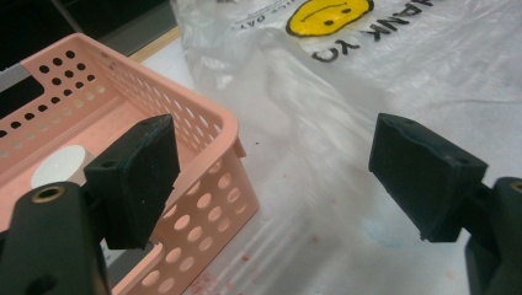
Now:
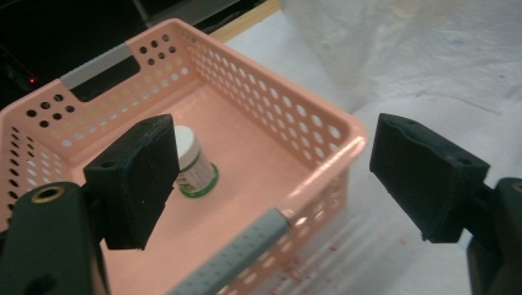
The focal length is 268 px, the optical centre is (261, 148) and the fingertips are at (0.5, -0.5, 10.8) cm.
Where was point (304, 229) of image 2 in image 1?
[206, 240]
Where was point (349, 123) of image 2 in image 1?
[222, 116]
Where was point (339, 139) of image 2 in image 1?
[219, 132]
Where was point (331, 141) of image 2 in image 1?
[211, 134]
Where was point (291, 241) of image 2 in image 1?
[191, 256]
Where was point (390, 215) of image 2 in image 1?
[303, 214]
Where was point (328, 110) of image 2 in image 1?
[209, 109]
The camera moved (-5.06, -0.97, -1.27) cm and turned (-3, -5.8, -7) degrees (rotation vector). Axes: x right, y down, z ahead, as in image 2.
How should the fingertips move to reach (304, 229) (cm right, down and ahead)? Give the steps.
Match in image 1: (206, 240)
Lens distortion: small
With the camera's turn undone = (206, 240) rotated by (3, 5.8, 7) degrees = (225, 218)
Parallax in x = 225 - 304 = -79 px
Pixels from centre = 225 - 261 = -36 px
Depth = (focal length × move right - pixels from centre × move ahead) / parallax = (268 × (-5.06) - (-36) × (-1.27)) / (-79) = (-1356.08 - 45.72) / (-79) = -1401.8 / (-79) = 17.7 cm
Right of the camera = (x - centre x) × depth / focal length = (304 - 261) × 17.7 / 268 = 2.8 cm
Down from the camera = (y - centre y) × depth / focal length = (229 - 148) × 17.7 / 268 = 5.3 cm
Offset = (right, down, depth) - fingertips = (2.8, 5.3, 17.7) - (0.5, -0.5, 10.8) = (2.3, 5.8, 6.9) cm
Between the fingers? no
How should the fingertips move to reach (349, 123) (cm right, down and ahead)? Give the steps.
Match in image 1: (222, 116)
Lens distortion: small
With the camera's turn undone = (222, 116) rotated by (3, 5.8, 7) degrees = (254, 99)
Parallax in x = 254 - 349 = -95 px
Pixels from centre = 254 - 261 = -7 px
Depth = (focal length × move right - pixels from centre × move ahead) / parallax = (268 × (-5.06) - (-7) × (-1.27)) / (-95) = (-1356.08 - 8.89) / (-95) = -1364.97 / (-95) = 14.4 cm
Right of the camera = (x - centre x) × depth / focal length = (349 - 261) × 14.4 / 268 = 4.7 cm
Down from the camera = (y - centre y) × depth / focal length = (123 - 148) × 14.4 / 268 = -1.3 cm
Offset = (right, down, depth) - fingertips = (4.7, -1.3, 14.4) - (0.5, -0.5, 10.8) = (4.2, -0.8, 3.6) cm
Between the fingers? no
